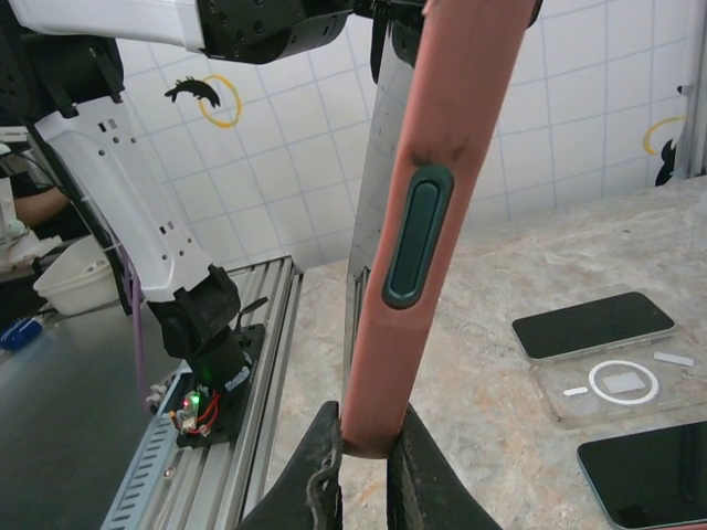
**How long is the phone at (626, 317) physically, in inches?**
5.8

**What is the distance between the camera and the phone at (626, 317), in inches?**
17.6

